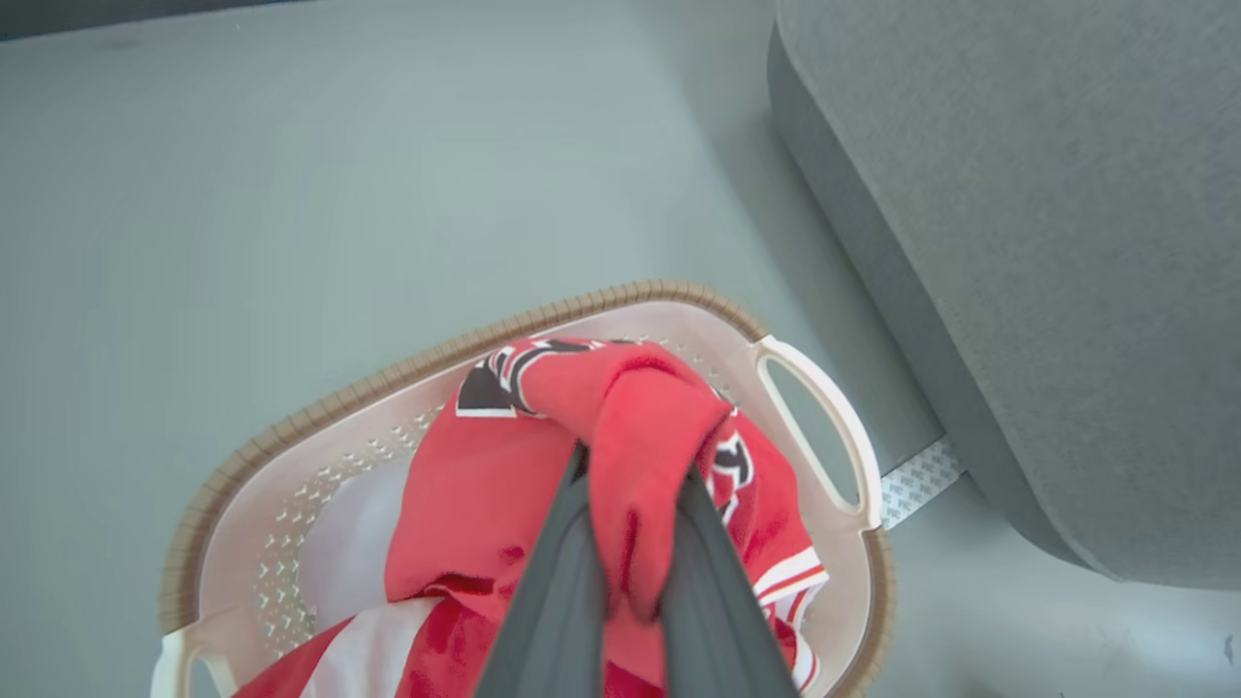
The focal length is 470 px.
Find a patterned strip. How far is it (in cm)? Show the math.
Position in the image: (921, 480)
Opposite edges: (902, 463), (928, 503)
Size in the image = sqrt((928 - 902)**2 + (503 - 463)**2) = 48 px
True size ~ 4.5 cm
Depth = focal length * true size / size in the image = 470 * 4.5 / 48 = 44.1 cm
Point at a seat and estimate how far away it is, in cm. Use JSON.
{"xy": [1019, 243], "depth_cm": 28.8}
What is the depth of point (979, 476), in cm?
37.9
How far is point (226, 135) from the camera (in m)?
0.37
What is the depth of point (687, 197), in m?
0.48
